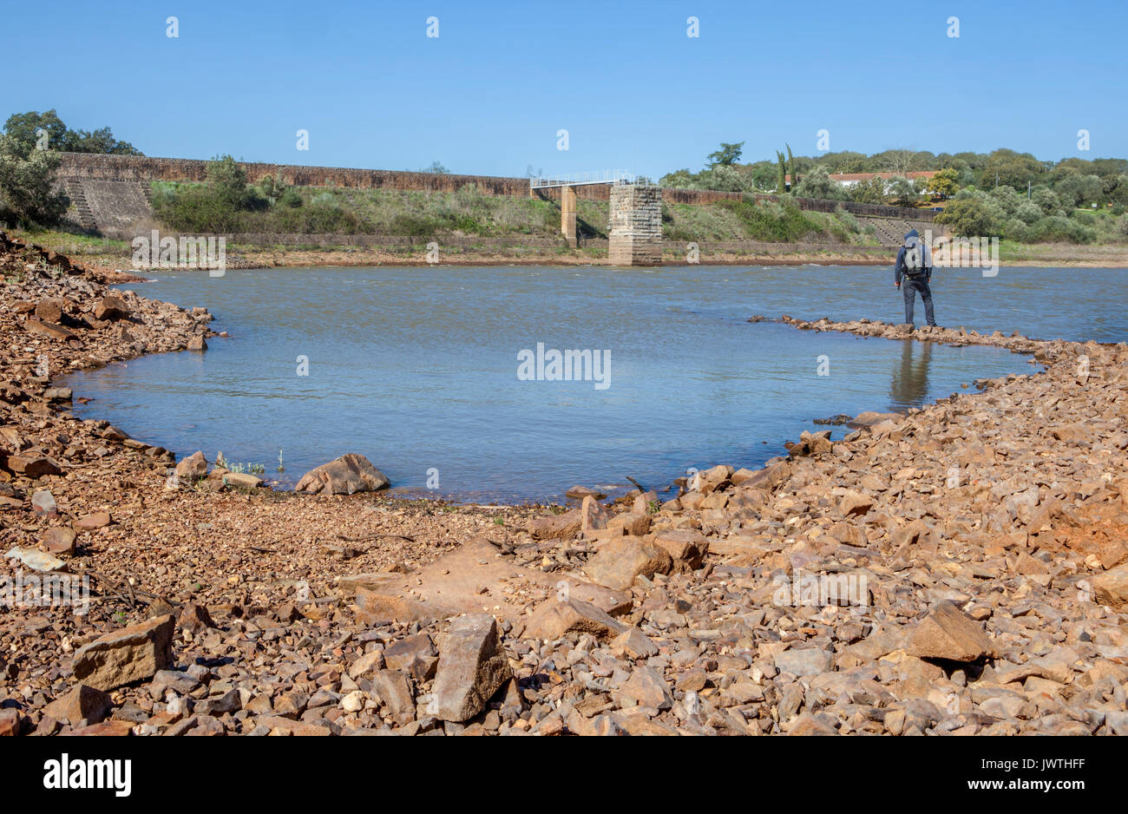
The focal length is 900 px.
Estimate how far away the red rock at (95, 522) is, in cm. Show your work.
Endpoints: (73, 525), (111, 517)
Real span ≈ 27.1 cm
Apparent span = √((111 − 73)² + (525 − 517)²) = 39 px
Distance from the camera = focal length × real span ÷ apparent span = 900 × 27.1 ÷ 39 = 625.4 cm
